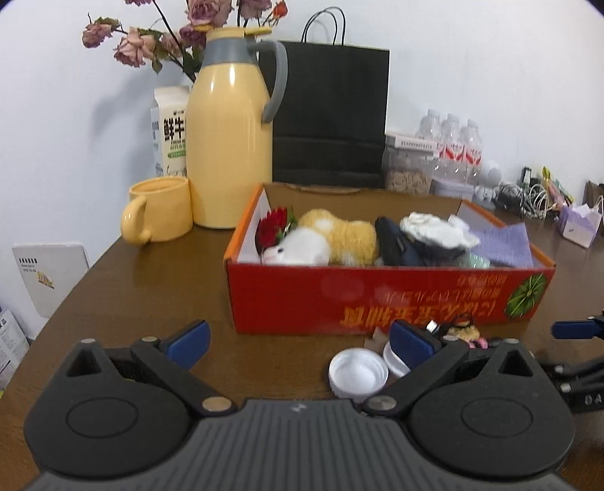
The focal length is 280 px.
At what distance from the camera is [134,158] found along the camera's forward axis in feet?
1.95

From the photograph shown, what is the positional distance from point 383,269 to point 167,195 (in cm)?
30.5

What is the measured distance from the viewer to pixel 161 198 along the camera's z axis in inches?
13.80

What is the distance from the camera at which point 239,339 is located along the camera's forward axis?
8.81 inches

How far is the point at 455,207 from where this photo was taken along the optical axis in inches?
16.23

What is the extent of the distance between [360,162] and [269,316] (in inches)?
16.46

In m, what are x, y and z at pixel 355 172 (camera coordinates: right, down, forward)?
(0.108, -0.160, 0.545)

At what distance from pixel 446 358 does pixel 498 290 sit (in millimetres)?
189

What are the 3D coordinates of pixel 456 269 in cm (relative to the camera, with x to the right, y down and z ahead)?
(12.2, 1.4, 19.9)

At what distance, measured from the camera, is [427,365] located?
7.6 cm

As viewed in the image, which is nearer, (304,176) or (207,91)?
(207,91)

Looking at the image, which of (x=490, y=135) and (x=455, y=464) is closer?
(x=455, y=464)

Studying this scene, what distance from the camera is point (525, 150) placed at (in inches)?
25.45

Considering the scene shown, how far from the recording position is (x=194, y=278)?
302mm

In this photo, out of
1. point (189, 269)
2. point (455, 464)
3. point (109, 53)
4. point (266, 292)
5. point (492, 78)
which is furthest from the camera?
point (492, 78)

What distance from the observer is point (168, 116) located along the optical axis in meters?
0.41

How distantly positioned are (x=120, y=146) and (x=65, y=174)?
0.22 meters

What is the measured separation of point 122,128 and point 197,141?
38.2 centimetres

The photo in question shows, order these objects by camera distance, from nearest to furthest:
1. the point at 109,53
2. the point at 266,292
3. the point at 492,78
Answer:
the point at 266,292, the point at 109,53, the point at 492,78

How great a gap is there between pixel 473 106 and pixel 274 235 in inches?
27.22

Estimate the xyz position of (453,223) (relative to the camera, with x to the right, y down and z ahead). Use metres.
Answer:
(0.184, -0.034, 0.305)

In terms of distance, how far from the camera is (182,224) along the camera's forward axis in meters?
0.39

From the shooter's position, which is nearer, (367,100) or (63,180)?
(367,100)
